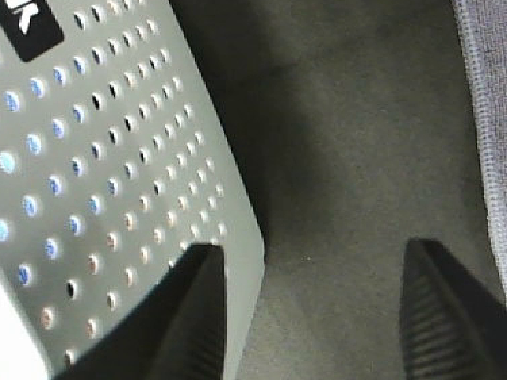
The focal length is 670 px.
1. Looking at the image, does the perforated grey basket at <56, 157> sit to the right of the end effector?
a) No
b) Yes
a
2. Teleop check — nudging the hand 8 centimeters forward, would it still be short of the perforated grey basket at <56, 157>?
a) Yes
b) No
b
